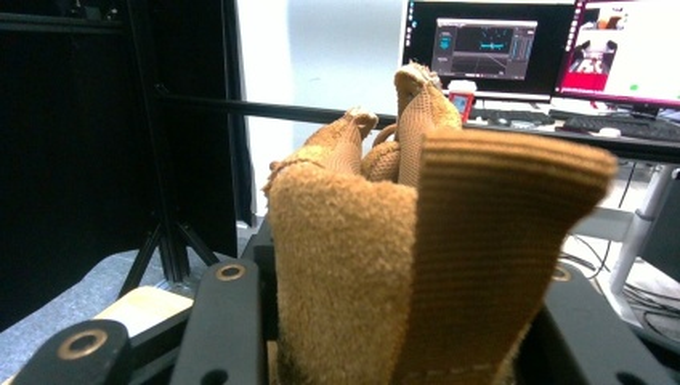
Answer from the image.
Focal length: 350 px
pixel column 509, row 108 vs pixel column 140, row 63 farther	pixel column 509, row 108
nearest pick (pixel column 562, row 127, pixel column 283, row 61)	pixel column 562, row 127
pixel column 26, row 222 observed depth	1048 mm
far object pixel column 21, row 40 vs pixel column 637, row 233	pixel column 637, row 233
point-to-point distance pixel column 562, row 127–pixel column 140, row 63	1435 mm
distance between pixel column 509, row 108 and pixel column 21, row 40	1638 mm
